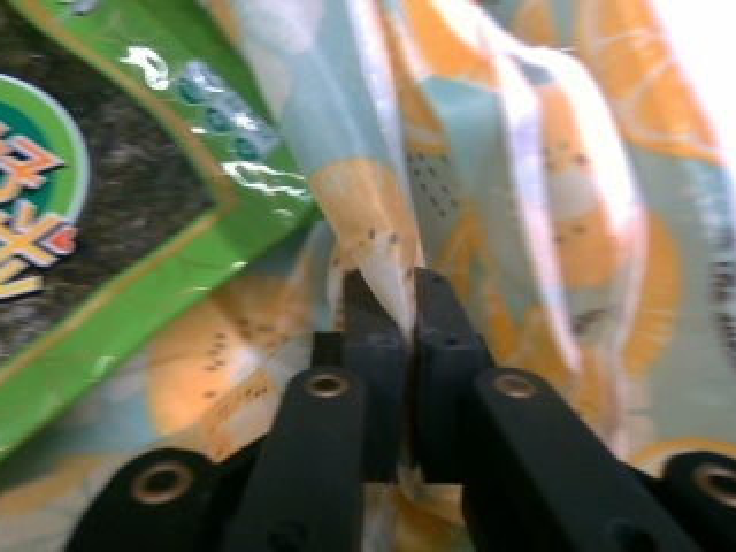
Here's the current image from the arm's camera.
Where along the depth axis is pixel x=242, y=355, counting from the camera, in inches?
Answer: Approximately 4.5 inches.
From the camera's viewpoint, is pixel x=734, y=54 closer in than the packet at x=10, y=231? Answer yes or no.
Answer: no
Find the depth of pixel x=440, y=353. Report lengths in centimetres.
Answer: Roughly 7.3 centimetres.
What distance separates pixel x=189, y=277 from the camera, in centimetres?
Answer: Roughly 9.9 centimetres.
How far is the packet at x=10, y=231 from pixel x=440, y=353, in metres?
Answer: roughly 0.087 metres
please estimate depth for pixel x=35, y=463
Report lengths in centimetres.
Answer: It's roughly 8.0 centimetres from the lens.
